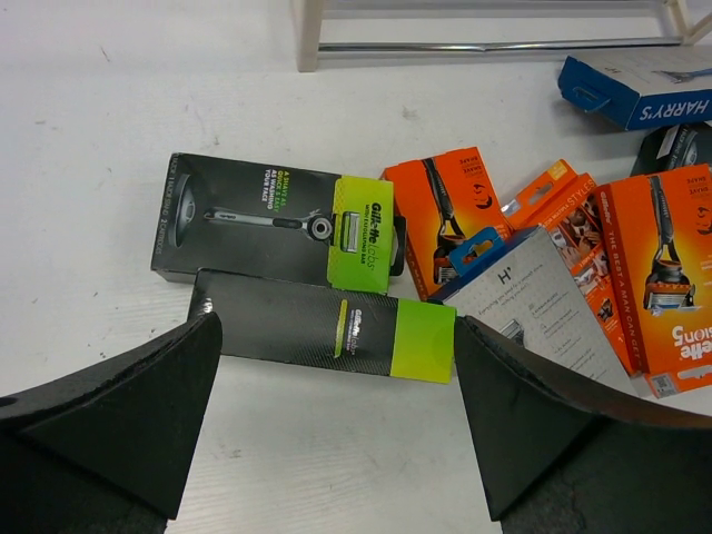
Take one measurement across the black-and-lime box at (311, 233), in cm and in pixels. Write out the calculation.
Physical size ≈ 19.7 cm
Endpoints: (161, 215), (403, 245)
Apparent size = sqrt((403 - 161)^2 + (245 - 215)^2) = 244 px
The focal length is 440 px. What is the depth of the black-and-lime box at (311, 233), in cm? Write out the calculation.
Depth = focal length * physical size / apparent size = 440 * 19.7 / 244 = 35.5 cm
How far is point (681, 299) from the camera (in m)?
0.387
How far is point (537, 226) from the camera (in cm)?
36.3
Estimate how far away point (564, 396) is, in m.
0.080
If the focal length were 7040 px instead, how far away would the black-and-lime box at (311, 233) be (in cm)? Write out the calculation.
Depth = focal length * physical size / apparent size = 7040 * 19.7 / 244 = 568.4 cm
